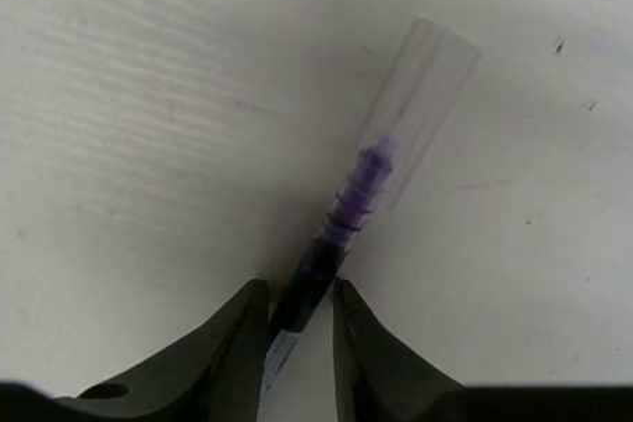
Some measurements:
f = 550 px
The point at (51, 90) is 0.0 cm above the table.
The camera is 12.5 cm above the table.
